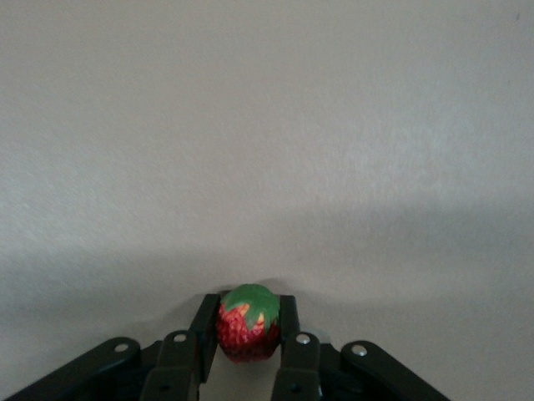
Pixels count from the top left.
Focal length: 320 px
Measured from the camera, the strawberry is 5.1 in away.
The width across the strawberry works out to 1.0 in.
